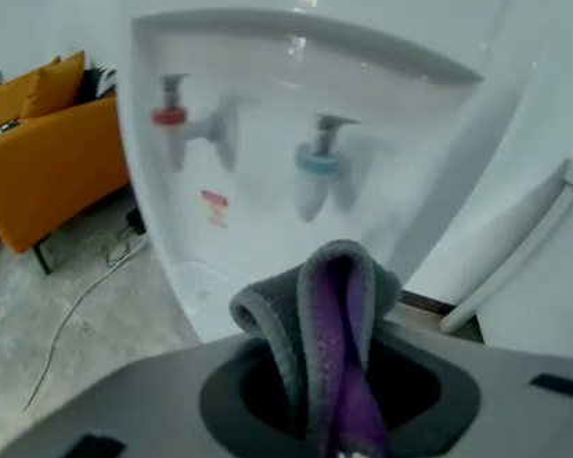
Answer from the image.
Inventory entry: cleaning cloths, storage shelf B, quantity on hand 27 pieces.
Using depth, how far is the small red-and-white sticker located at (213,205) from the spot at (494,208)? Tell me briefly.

Looks like 69.8 cm.

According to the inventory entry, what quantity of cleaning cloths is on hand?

27 pieces

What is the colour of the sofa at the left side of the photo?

The sofa is orange.

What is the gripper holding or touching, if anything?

A folded grey and purple cloth

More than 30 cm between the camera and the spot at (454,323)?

yes

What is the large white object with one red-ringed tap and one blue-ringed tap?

A water dispenser

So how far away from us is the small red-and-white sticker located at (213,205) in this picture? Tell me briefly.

The camera is 22.6 cm from the small red-and-white sticker located at (213,205).

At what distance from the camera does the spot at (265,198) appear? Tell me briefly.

The spot at (265,198) sits about 19.3 cm away.

